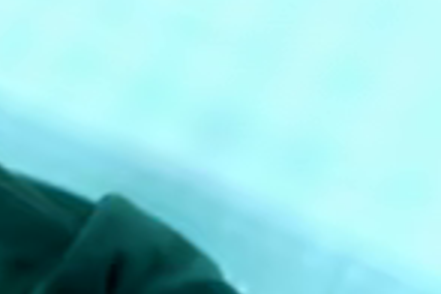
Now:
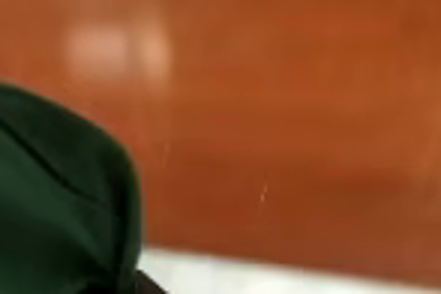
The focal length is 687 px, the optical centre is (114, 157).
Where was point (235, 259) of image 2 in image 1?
out of view
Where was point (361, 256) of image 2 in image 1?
out of view
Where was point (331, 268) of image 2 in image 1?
out of view
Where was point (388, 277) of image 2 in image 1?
out of view
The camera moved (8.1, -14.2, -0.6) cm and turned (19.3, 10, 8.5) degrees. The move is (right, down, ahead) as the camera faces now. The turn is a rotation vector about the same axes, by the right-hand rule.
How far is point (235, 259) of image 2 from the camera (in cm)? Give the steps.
Same point in image 1: out of view, so can't triangulate
Estimated depth ≈ 71.1 cm
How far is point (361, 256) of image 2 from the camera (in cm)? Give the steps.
Same point in image 1: out of view, so can't triangulate
Estimated depth ≈ 68.6 cm
